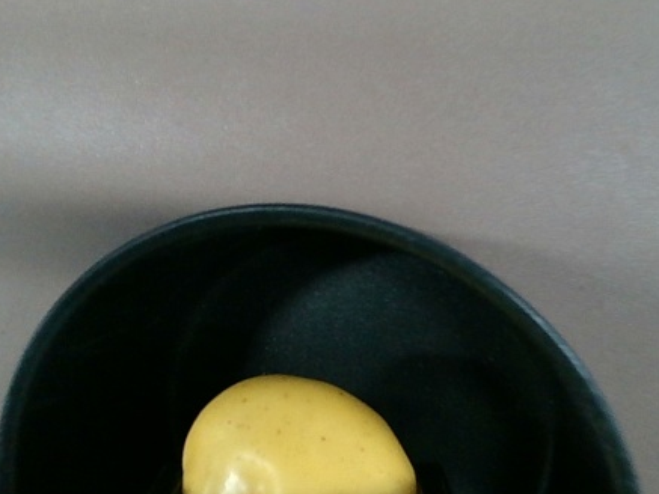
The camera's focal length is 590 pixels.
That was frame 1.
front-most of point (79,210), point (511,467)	point (511,467)
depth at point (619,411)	20.1 cm
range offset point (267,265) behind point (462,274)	6.3 cm
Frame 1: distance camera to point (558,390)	18.3 cm
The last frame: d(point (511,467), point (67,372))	15.2 cm
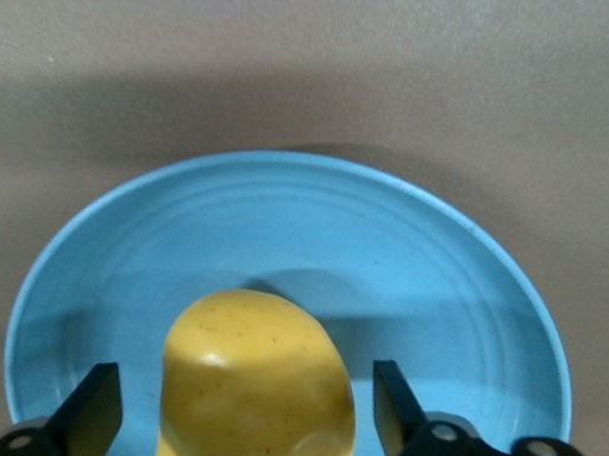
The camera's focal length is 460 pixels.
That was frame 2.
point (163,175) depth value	15.9 cm
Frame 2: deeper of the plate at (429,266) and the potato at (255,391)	the plate
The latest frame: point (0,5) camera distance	15.8 cm
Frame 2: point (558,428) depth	17.3 cm
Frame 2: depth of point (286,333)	15.3 cm
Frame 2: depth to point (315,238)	17.3 cm
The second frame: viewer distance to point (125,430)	19.8 cm
